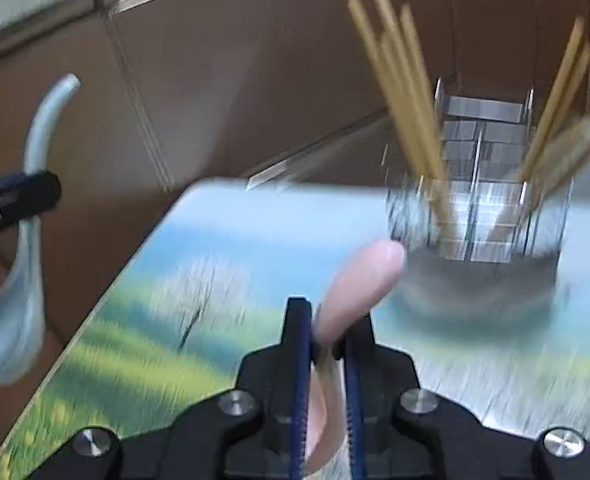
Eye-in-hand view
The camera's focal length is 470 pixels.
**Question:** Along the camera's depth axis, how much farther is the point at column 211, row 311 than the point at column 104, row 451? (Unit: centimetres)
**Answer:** Approx. 39.5 centimeters

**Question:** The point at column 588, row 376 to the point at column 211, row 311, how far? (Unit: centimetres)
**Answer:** Approx. 35.2 centimeters

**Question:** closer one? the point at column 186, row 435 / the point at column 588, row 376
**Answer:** The point at column 186, row 435

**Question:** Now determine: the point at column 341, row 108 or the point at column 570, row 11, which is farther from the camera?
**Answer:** The point at column 570, row 11

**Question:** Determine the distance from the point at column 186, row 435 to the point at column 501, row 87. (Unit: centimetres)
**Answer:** Approx. 102.1 centimeters

